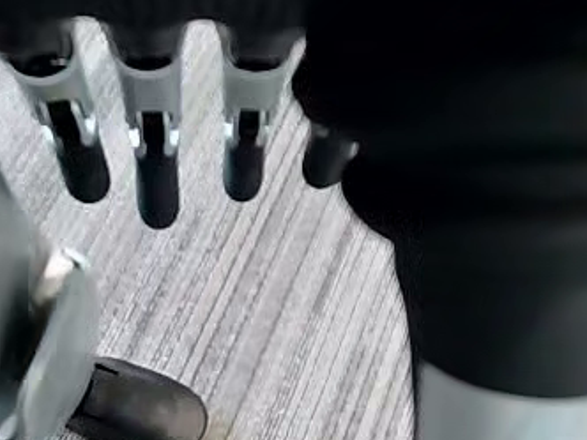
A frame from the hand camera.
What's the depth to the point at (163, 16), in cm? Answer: 7.8
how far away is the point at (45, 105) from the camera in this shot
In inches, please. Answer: 5.0
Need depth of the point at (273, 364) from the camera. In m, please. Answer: 0.452
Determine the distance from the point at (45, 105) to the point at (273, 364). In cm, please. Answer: 36.3
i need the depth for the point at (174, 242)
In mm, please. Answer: 475
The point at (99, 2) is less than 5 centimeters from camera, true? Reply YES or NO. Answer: NO.
